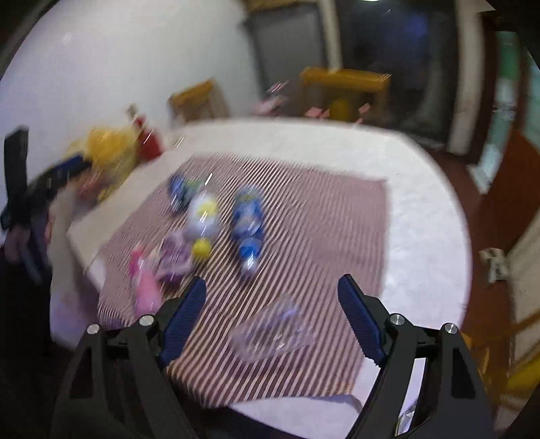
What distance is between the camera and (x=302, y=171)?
1.706 feet

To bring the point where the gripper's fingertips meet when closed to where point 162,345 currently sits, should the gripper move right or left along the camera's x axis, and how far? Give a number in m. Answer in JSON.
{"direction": "left", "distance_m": 0.045}

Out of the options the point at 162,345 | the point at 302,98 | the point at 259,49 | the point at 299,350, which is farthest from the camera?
the point at 259,49

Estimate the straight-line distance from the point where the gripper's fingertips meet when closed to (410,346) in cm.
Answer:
9.1

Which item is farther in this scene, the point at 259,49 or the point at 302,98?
the point at 259,49

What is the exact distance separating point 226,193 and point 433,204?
509 mm

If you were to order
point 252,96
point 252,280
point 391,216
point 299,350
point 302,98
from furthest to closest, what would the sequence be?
point 252,96 > point 302,98 > point 391,216 > point 252,280 > point 299,350

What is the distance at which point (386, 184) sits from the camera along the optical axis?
449 mm

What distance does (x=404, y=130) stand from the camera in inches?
87.14

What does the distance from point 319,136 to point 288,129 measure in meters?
0.147

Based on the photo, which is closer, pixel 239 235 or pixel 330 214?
pixel 239 235

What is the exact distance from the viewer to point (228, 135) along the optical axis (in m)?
0.786

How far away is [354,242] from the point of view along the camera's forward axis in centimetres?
34.6

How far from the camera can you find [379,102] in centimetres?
67.9

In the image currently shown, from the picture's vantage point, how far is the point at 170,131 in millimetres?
1068

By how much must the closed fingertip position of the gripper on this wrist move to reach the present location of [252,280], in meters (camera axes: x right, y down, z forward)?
(-0.035, 0.054, 0.194)

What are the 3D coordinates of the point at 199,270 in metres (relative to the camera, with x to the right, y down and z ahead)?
(-0.132, 0.085, 0.346)

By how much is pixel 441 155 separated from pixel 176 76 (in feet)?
9.749

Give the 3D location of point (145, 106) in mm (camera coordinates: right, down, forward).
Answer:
(-712, -650, 844)

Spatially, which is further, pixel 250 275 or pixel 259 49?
pixel 259 49

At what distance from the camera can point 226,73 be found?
1.337 metres

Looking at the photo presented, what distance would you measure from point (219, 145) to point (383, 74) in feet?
7.842

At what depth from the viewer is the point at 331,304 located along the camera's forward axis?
27.7 cm

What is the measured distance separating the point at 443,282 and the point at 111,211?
2.973 feet

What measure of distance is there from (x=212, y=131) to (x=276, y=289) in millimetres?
825

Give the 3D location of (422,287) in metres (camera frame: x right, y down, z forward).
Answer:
(0.242, 0.105, 0.262)

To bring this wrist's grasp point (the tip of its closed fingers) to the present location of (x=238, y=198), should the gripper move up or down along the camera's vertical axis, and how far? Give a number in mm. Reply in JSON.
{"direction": "up", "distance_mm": 84}
